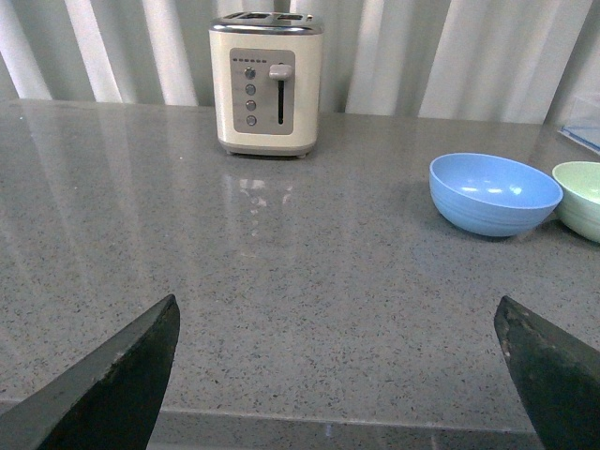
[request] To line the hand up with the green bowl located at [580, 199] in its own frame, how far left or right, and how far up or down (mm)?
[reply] 278 mm right, then 92 mm down
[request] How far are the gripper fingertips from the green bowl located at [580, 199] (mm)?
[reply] 395 mm
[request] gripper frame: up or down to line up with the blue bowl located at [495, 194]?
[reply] down
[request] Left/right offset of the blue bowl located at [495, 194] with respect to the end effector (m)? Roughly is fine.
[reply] 0.23 m right
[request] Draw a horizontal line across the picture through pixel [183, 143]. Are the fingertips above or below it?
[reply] below
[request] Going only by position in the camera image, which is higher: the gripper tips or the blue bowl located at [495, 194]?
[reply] the blue bowl located at [495, 194]
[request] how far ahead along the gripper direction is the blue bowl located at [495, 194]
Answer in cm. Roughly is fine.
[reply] 33 cm
